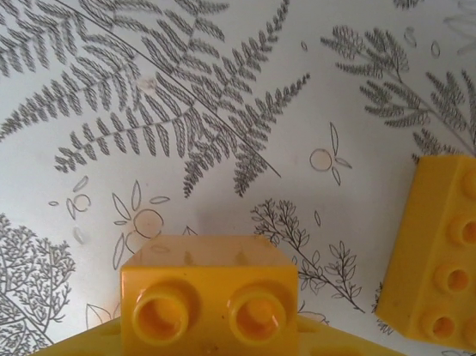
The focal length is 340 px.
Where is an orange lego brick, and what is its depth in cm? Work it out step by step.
Location: (427, 301)
Edge pixels: (426, 157), (426, 340)
Apparent span = 340 − 157 = 183 px
Real span ≈ 6.5 cm
Depth = focal length × real span ÷ apparent span = 340 × 6.5 ÷ 183 = 12.1 cm
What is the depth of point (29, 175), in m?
0.12
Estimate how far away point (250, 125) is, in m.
0.12
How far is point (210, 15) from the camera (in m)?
0.12
